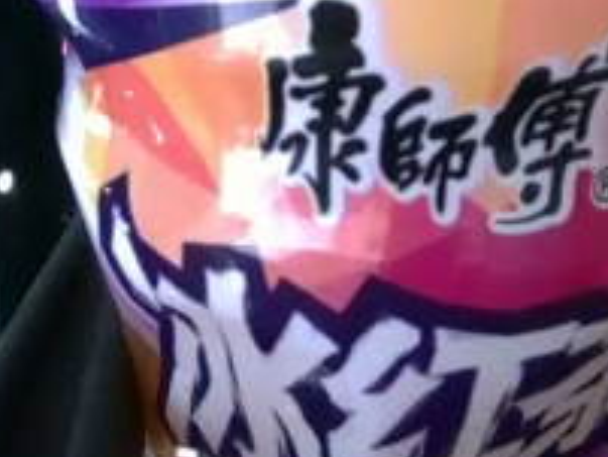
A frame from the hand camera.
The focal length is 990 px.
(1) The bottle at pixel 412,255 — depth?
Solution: Somewhere near 0.071 meters.
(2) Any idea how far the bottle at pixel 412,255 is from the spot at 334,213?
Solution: About 0.006 meters apart.
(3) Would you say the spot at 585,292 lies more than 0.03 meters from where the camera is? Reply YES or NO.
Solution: YES.
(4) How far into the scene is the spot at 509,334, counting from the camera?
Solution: Roughly 0.075 meters.
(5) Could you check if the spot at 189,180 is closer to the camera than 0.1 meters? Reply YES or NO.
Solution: YES.
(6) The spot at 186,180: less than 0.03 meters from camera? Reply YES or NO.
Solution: NO.
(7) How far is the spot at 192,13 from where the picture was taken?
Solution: The spot at 192,13 sits about 0.065 meters away.
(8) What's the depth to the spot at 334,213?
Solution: Close to 0.070 meters.
